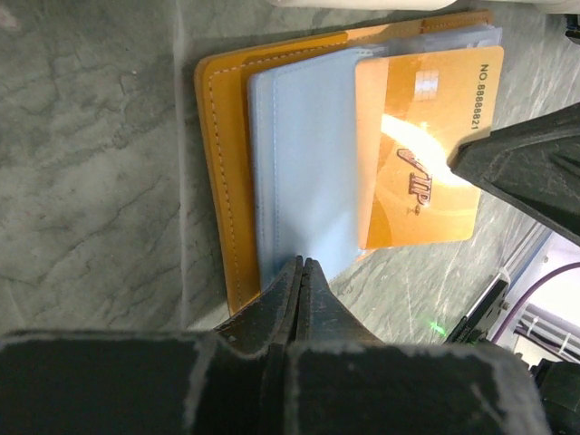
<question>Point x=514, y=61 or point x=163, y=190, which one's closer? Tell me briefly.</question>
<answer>point x=163, y=190</answer>
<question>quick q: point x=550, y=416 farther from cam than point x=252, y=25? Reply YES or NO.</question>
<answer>YES</answer>
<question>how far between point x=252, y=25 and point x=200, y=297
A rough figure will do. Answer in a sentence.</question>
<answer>It's about 9 cm.</answer>
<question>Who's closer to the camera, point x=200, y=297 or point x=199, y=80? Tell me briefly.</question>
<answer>Should be point x=199, y=80.</answer>
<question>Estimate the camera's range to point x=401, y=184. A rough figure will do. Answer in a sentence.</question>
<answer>Its depth is about 16 cm.</answer>
